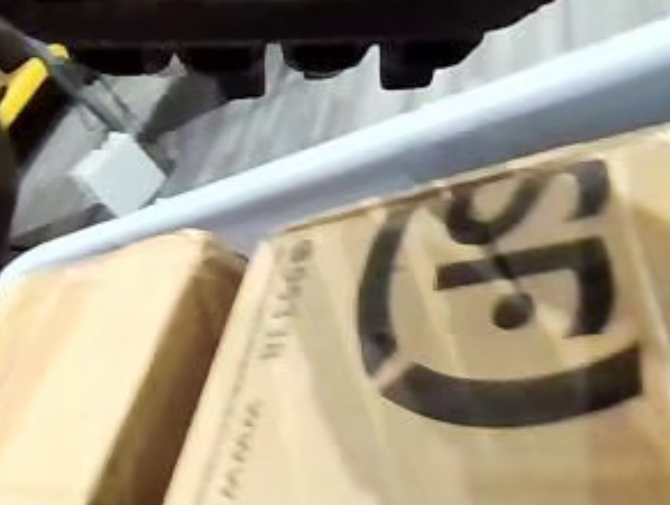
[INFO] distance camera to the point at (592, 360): 15.9 centimeters
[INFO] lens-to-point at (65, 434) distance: 22.5 centimeters
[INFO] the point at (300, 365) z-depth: 20.6 centimeters
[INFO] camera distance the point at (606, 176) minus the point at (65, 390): -5.8 centimeters
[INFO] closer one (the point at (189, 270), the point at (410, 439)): The point at (410, 439)
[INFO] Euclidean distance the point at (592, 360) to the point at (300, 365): 7.9 centimeters
